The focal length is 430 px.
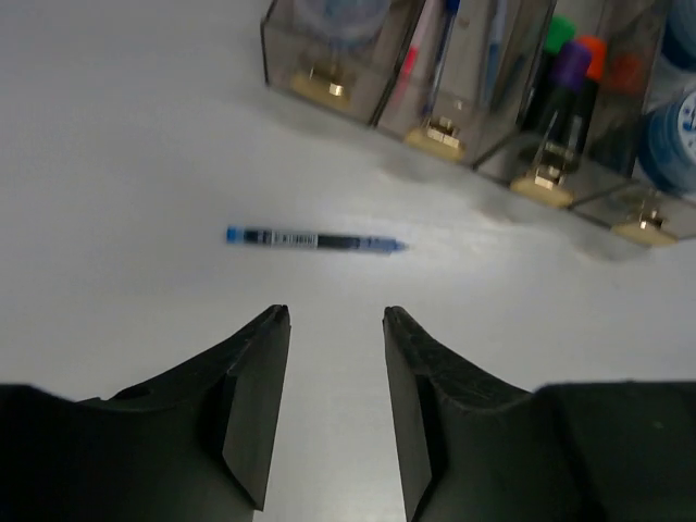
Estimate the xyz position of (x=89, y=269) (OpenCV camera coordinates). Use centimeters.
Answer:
(-15.9, 0.1, 25.7)

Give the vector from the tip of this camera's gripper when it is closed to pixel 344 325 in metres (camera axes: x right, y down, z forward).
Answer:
(0.001, 0.022, 0.129)

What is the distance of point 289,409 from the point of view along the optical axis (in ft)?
0.871

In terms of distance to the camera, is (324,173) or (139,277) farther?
(324,173)

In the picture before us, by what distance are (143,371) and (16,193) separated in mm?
133

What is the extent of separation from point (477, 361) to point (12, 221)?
30.7 cm

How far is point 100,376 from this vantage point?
250mm

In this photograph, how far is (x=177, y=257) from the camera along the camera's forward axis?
26.6cm

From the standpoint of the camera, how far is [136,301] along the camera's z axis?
0.259 metres

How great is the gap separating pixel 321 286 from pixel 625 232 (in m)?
0.211

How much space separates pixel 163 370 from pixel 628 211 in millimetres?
319

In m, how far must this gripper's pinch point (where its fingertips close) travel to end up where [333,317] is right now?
0.129

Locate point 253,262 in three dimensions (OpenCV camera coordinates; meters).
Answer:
(-0.062, -0.003, 0.274)

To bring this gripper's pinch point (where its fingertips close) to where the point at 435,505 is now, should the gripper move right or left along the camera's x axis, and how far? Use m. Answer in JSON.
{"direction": "right", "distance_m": 0.020}

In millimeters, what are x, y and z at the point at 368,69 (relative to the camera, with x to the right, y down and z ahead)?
(10, -112, 240)

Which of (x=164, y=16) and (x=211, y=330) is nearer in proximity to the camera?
(x=211, y=330)

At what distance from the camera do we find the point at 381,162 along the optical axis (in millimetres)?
298

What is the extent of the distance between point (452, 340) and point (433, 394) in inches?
8.91

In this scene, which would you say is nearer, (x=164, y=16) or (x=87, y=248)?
(x=87, y=248)

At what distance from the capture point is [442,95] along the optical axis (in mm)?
240

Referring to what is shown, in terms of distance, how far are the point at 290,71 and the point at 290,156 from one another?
53mm

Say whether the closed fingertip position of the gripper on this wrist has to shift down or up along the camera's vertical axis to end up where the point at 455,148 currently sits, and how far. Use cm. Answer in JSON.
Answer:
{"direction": "up", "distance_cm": 8.9}

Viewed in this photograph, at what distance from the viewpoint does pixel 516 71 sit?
29.1cm

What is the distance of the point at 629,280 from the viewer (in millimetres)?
318

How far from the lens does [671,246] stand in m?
0.329
